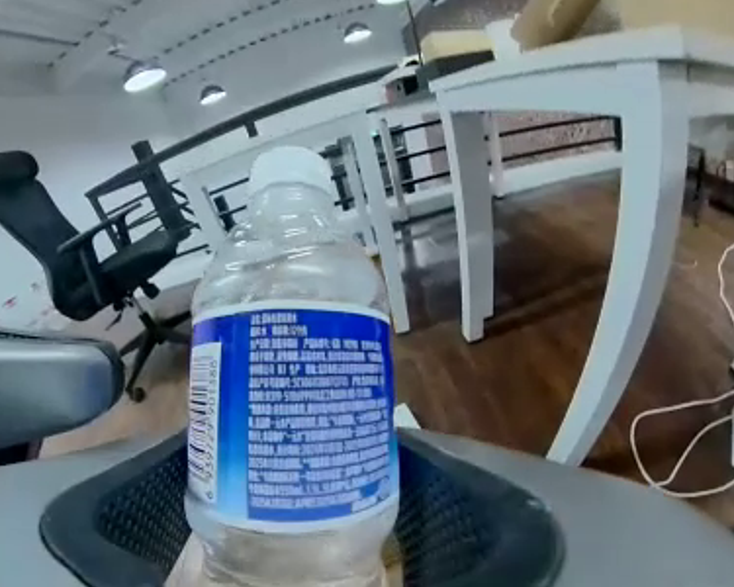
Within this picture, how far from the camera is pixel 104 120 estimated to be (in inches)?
108.35

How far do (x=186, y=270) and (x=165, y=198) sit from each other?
3.875 feet

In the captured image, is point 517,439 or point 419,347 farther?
point 419,347

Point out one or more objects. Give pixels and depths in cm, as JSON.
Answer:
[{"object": "bottle", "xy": [294, 437], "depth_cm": 5.7}]

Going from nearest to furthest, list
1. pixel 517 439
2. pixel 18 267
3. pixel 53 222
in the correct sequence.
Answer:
1. pixel 517 439
2. pixel 53 222
3. pixel 18 267

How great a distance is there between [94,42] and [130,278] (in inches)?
145.49

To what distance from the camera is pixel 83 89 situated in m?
2.29

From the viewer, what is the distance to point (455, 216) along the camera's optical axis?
185.4 cm

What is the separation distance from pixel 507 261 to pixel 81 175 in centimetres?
439.7

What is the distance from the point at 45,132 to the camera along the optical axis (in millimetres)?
1802

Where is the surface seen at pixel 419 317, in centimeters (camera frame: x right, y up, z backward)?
(20.0, -9.1, -112.8)

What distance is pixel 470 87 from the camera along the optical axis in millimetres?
485

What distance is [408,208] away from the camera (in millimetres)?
1982

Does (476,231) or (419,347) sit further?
(419,347)

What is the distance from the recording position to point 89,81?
7.816 feet

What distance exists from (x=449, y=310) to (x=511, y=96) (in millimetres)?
817

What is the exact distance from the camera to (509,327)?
0.99 metres

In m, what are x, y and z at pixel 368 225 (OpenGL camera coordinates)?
(0.017, 0.368, -1.602)
